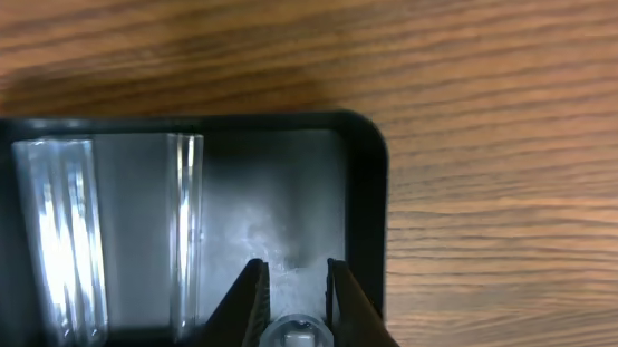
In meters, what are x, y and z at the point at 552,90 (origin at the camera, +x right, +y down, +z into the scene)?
(0.138, -0.047, 0.208)

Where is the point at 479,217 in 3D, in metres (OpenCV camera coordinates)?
(0.099, 0.025, 0.215)

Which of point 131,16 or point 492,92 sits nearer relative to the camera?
point 131,16

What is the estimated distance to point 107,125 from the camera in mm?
162

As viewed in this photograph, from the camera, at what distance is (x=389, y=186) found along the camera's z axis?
20.6 cm

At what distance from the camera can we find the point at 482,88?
0.20 meters

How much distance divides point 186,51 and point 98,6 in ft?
0.16

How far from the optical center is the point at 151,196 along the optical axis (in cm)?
19.1

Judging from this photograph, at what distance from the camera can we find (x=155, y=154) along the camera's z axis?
188mm

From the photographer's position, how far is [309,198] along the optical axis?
199mm

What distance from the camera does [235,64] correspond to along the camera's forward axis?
0.618 feet

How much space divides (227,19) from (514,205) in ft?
0.63

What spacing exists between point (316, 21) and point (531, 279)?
0.20m

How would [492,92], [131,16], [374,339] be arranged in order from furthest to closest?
[492,92] > [131,16] > [374,339]

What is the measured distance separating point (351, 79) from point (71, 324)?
0.20m

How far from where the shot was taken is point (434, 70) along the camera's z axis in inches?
7.83

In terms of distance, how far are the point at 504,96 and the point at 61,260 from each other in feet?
0.84

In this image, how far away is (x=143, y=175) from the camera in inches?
7.44

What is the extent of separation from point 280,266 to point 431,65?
13.8 centimetres

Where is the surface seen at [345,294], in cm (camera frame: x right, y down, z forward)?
(0.8, 2.7, 8.1)

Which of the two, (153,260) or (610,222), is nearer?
(153,260)

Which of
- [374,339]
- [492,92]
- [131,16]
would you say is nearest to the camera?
[374,339]

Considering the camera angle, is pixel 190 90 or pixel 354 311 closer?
pixel 354 311
